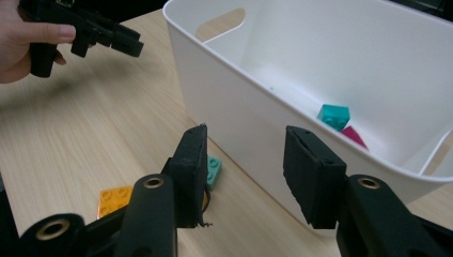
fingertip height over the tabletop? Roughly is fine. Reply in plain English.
The drop is 154 millimeters.
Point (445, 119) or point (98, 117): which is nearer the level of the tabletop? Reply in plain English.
It's point (98, 117).
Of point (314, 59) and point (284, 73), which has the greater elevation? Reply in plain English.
It's point (314, 59).
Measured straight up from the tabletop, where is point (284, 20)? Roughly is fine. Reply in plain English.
It's 92 millimeters up.
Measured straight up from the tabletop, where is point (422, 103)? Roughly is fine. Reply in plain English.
Its height is 79 millimeters.
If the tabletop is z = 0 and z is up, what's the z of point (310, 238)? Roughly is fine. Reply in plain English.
Its height is 0 millimeters.
